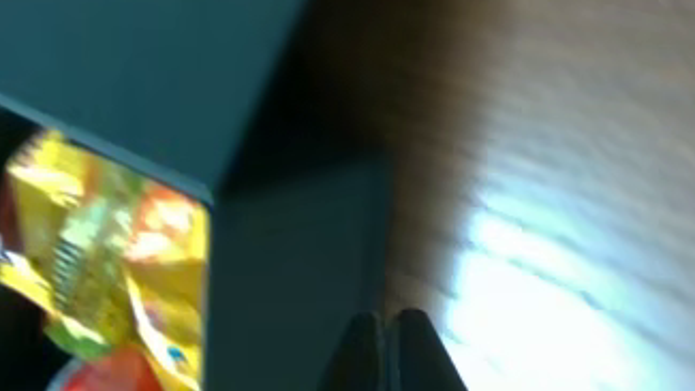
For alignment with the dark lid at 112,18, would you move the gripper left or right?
Left
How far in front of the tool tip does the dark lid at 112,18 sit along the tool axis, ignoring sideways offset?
14.9 cm
